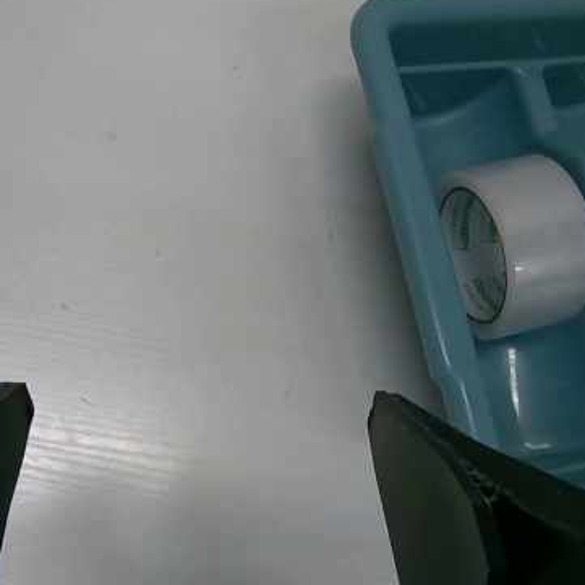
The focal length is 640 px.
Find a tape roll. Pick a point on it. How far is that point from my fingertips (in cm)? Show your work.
Where the fingertips would meet: at (194, 402), depth ~ 14.9 cm
Tape roll: at (514, 216), depth ~ 32.4 cm
Forward = object depth - fingertip depth = 32.4 - 14.9 = 17.5 cm
Right of the fingertips ~ 15.7 cm
Down from the fingertips ~ -7.6 cm
Total distance = sqrt(forward**2 + right**2 + down**2) = sqrt(17.5**2 + 15.7**2 + (-7.6)**2) = 24.7 cm
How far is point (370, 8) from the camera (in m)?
0.348
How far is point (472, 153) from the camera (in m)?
0.433
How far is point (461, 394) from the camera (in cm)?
30.4
